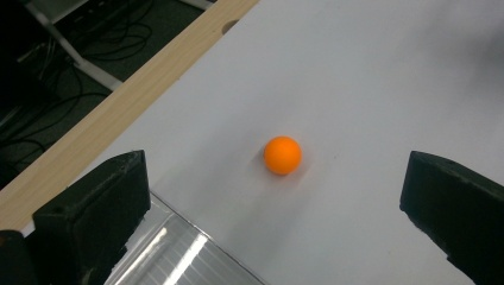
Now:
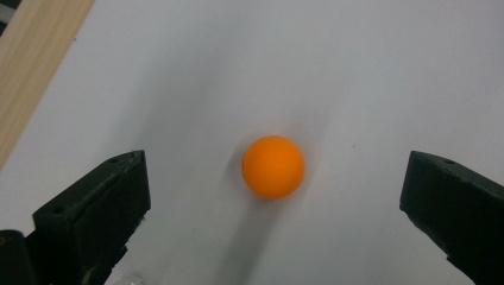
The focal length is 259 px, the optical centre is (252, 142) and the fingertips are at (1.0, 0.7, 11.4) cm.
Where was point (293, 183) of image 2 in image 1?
[291, 165]
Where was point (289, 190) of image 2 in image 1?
[288, 169]
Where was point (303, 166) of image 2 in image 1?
[299, 158]
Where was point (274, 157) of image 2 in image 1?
[281, 147]
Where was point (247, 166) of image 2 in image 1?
[265, 155]
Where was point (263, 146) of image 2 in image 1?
[275, 141]
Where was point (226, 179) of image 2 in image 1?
[250, 166]
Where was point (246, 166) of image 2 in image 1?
[264, 155]
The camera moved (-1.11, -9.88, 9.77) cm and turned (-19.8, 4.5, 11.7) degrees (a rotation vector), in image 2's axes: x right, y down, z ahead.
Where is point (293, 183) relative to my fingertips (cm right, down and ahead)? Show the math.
Match in image 1: (291, 165)
Lens distortion: small
Corrected for the turn = (291, 165) rotated by (19.8, -4.5, -11.7) degrees = (266, 68)
Disparity in y = 68 - 183 = -115 px
Pixels from centre = 68 - 142 = -74 px
Depth = (focal length * move down - pixels from centre * move ahead) / disparity = (259 * (-9.88) - (-74) * 9.77) / (-115) = (-2558.92 - (-722.98)) / (-115) = -1835.94 / (-115) = 16.0 cm
Right of the camera = (x - centre x) * depth / focal length = (293 - 252) * 16.0 / 259 = 2.5 cm
Down from the camera = (y - centre y) * depth / focal length = (183 - 142) * 16.0 / 259 = 2.5 cm
Offset = (right, down, depth) - fingertips = (2.5, 2.5, 16.0) - (1.0, 0.7, 11.4) = (1.5, 1.8, 4.6) cm
Between the fingers? no
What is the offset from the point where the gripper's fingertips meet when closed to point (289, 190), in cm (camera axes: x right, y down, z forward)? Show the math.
Match in image 1: (288, 169)
Lens distortion: small
Corrected for the turn = (288, 169) rotated by (19.8, -4.5, -11.7) degrees = (264, 73)
Disparity in y = 73 - 190 = -117 px
Pixels from centre = 73 - 142 = -69 px
Depth = (focal length * move down - pixels from centre * move ahead) / disparity = (259 * (-9.88) - (-69) * 9.77) / (-117) = (-2558.92 - (-674.13)) / (-117) = -1884.79 / (-117) = 16.1 cm
Right of the camera = (x - centre x) * depth / focal length = (289 - 252) * 16.1 / 259 = 2.3 cm
Down from the camera = (y - centre y) * depth / focal length = (190 - 142) * 16.1 / 259 = 3.0 cm
Offset = (right, down, depth) - fingertips = (2.3, 3.0, 16.1) - (1.0, 0.7, 11.4) = (1.3, 2.3, 4.7) cm
Between the fingers? no
